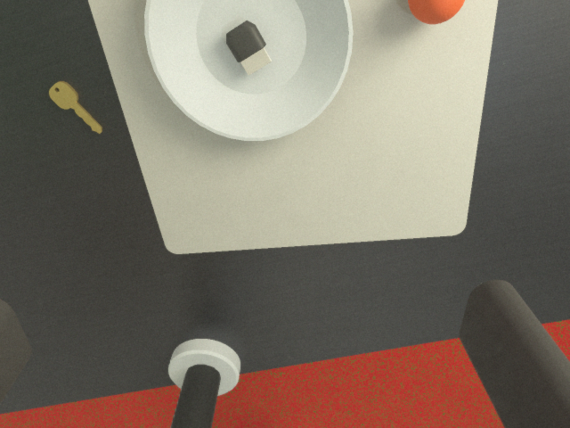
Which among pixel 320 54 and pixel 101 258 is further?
pixel 101 258

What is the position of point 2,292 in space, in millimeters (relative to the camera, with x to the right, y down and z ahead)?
(-333, 93, 487)

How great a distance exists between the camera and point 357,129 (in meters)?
0.368

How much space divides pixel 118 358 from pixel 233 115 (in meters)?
0.376

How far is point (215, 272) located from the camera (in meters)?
0.460

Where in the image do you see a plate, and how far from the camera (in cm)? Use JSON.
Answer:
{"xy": [223, 82], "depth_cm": 34.7}

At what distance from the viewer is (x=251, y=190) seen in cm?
40.4

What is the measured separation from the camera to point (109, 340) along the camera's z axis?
1.716 ft

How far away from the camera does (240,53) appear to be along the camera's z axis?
1.055 feet

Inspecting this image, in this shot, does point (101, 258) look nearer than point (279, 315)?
Yes

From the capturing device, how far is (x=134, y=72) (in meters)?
0.349

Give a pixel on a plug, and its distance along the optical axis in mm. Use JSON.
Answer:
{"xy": [248, 46], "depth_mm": 319}

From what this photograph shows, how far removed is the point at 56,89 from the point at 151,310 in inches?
10.40

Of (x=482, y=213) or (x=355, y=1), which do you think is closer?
(x=355, y=1)

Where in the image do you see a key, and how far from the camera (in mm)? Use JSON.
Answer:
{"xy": [70, 101], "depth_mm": 361}

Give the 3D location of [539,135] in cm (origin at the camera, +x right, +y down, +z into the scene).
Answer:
(22.6, -6.9, 36.6)

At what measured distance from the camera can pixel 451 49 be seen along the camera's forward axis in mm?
331

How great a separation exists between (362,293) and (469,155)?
189 millimetres

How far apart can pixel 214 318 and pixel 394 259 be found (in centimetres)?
22.4

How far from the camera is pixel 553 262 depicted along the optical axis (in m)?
0.438
